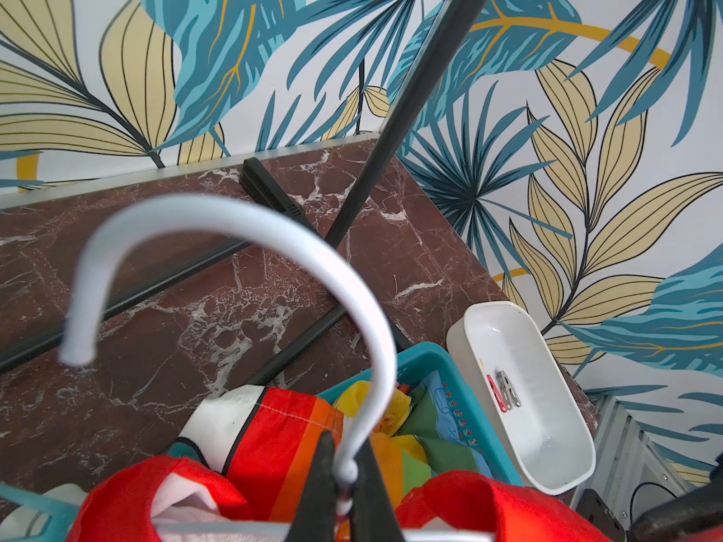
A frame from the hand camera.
Input: Looking at this photo, what's the depth of the spot at 426,467?
Output: 10.2in.
Input: Which object lies further away from the lens, the spot at 133,87 or the spot at 636,79?
Output: The spot at 636,79.
Input: If I'm looking through this camera, how far away is the spot at 663,352?
Output: 22.1in.
Input: Need depth of the spot at 414,292 from the camera.
Output: 21.7in.
Input: Give the 3D distance separating the spot at 525,142 and the spot at 663,352.
Output: 16.5in.
Input: Estimate the distance between the camera and the spot at 525,142.
Output: 23.5in.
Input: Work out how far the spot at 456,357 is from the camera's viewpoint.
Output: 19.3in.
Input: Taking depth into account, what's the distance between the spot at 456,357 and the spot at 133,87?
Output: 22.3in.
